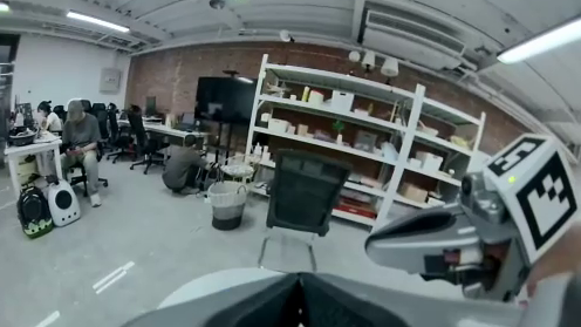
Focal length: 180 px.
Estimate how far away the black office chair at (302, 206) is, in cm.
127.6
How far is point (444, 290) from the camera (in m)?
1.304
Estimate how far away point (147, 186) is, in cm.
209.2
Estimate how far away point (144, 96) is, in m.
3.248
